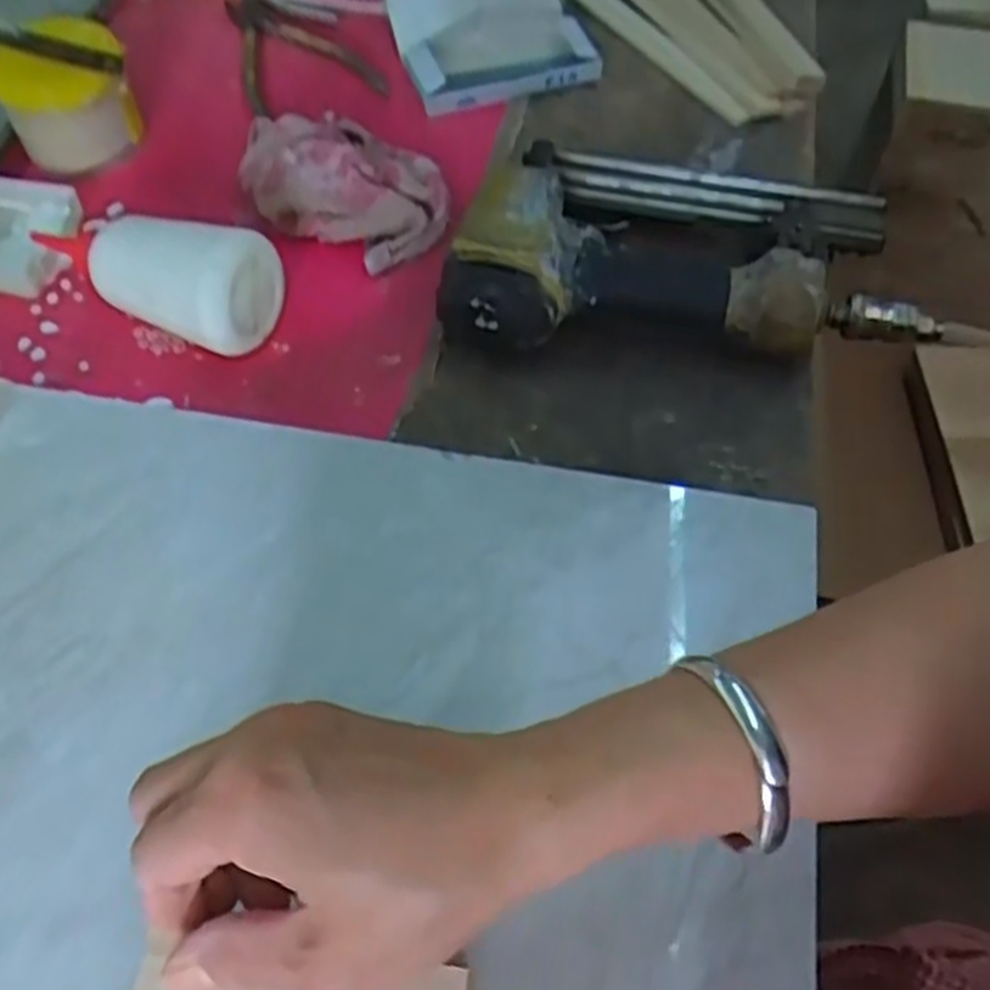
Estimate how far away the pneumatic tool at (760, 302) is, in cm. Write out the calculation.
Edge pixels: (442, 321), (936, 321)
Real size across the view ≈ 27.0 cm
Apparent size = 936 − 442 = 494 px
Focal length ≈ 950 px
Depth = focal length × real size / apparent size = 950 × 27.0 / 494 = 51.9 cm
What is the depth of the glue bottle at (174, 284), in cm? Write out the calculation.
Edge pixels: (90, 243), (282, 309)
Real size across the view ≈ 11.1 cm
Apparent size = √((282 − 90)² + (309 − 243)²) = 203 px
Depth = focal length × real size / apparent size = 950 × 11.1 / 203 = 51.9 cm
